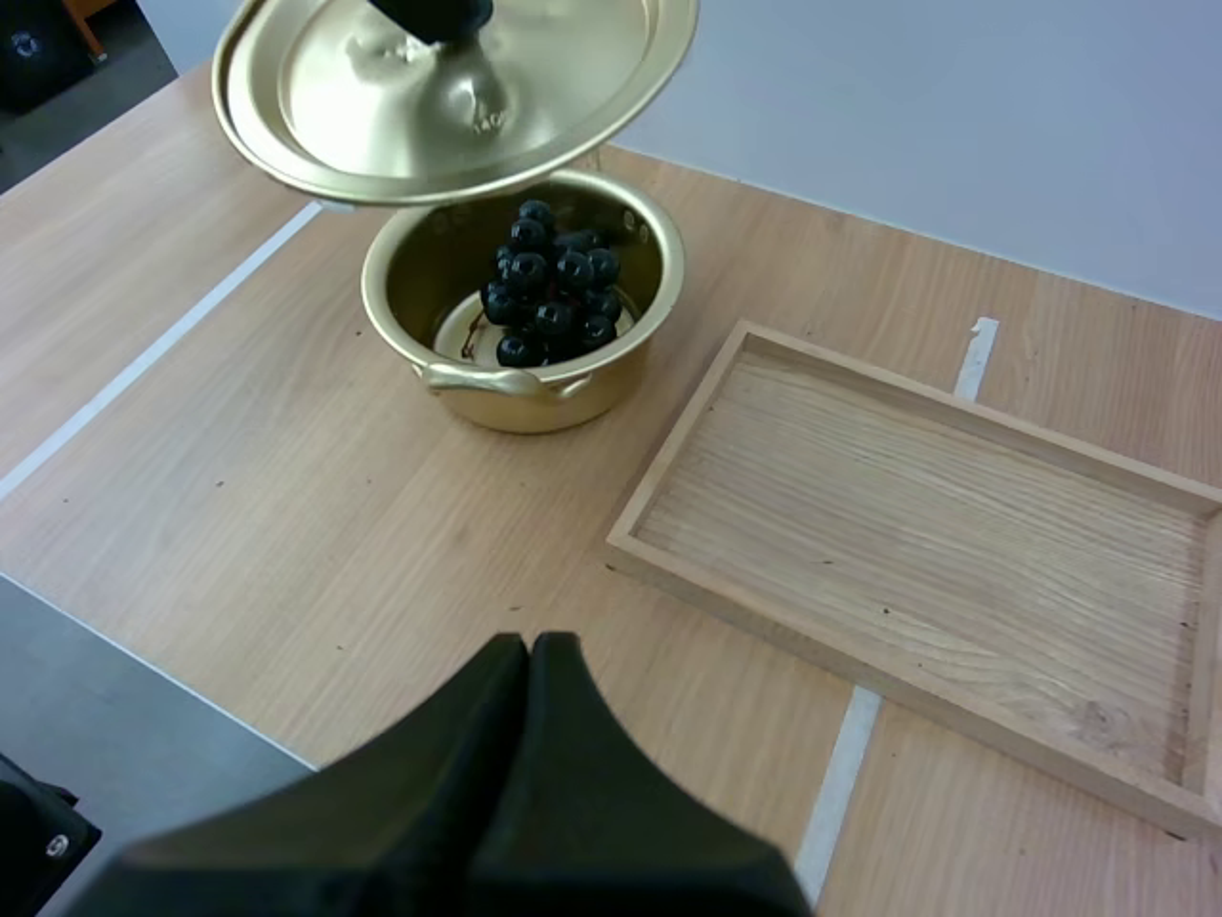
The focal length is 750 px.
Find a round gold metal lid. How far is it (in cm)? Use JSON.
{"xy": [358, 113], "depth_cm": 25.3}
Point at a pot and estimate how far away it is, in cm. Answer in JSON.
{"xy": [430, 256], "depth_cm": 42.7}
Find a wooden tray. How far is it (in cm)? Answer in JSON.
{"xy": [1012, 577], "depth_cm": 34.6}
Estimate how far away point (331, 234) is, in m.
0.508
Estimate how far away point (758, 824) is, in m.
0.298
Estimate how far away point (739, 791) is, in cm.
30.4
